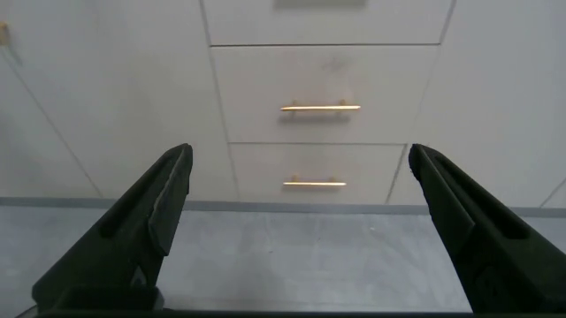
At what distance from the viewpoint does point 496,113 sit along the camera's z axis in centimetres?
59.2

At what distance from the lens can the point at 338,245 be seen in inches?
30.66

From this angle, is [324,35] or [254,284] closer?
[324,35]

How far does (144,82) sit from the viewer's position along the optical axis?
58.0cm

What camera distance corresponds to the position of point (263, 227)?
2.691 ft

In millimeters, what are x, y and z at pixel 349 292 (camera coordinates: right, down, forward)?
(166, 328, 697)

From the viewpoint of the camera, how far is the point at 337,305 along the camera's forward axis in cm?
68.3

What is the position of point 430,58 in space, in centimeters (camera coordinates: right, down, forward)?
(26.7, -17.5, 51.8)

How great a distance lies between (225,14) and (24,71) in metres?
0.435

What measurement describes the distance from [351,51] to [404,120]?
0.654 ft

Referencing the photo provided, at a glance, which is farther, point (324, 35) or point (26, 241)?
point (26, 241)

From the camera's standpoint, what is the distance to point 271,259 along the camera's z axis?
29.69 inches

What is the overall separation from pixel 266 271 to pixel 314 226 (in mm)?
182

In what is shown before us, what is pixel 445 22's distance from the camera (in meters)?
0.474

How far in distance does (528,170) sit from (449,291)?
35.1cm

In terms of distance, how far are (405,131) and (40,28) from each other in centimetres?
72.6

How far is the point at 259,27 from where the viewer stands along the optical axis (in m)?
0.493

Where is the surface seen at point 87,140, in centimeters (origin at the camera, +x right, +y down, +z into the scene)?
(-46.6, -4.0, 69.8)

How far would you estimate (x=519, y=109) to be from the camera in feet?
1.921

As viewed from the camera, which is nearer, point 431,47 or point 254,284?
point 431,47

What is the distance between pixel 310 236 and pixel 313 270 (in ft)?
0.314
